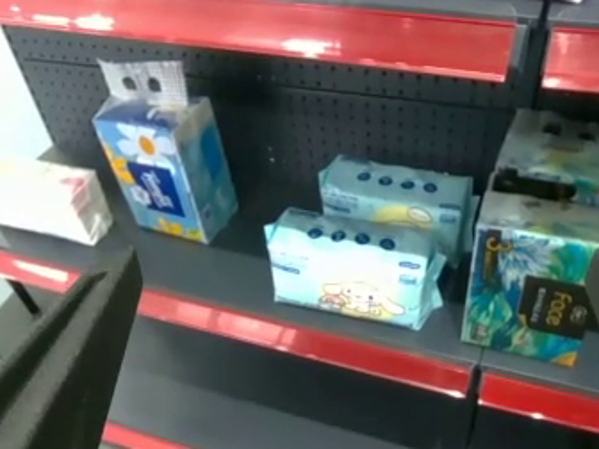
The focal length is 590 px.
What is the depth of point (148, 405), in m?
1.130
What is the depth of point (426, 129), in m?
0.804
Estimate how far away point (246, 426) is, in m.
1.076
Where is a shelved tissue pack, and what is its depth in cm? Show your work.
Location: (357, 266)
Edges: (267, 250), (435, 283)
Size in pixels = sqrt((435 - 267)^2 + (283 - 250)^2) = 171 px
Actual size ≈ 20.4 cm
Distance from the camera = focal length * actual size / size in pixels = 590 * 20.4 / 171 = 70.4 cm
